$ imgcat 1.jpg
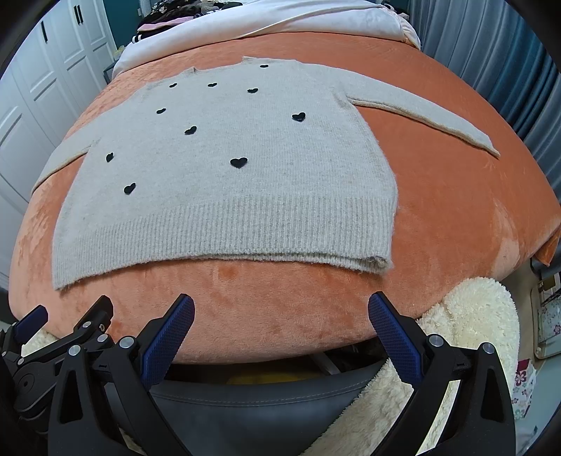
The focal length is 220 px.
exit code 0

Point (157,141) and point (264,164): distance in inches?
That's roughly 7.5 inches.

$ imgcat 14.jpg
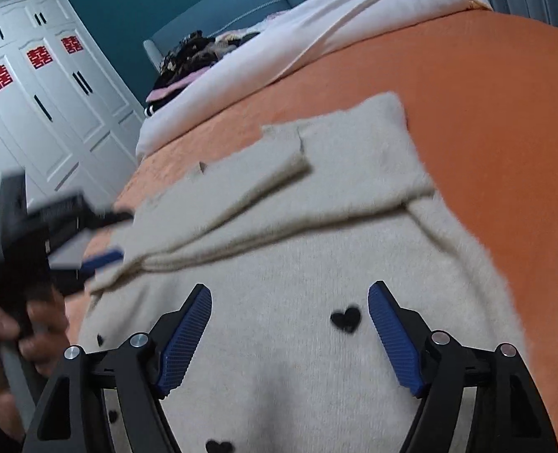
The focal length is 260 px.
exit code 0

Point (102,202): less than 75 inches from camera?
yes

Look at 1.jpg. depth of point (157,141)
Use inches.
About 10.9 inches.

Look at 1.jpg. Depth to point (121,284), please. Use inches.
Depth: 7.3 inches.

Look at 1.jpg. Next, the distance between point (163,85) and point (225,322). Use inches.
That's roughly 22.0 inches.

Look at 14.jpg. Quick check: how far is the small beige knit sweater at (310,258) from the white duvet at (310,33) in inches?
roughly 31.6 inches

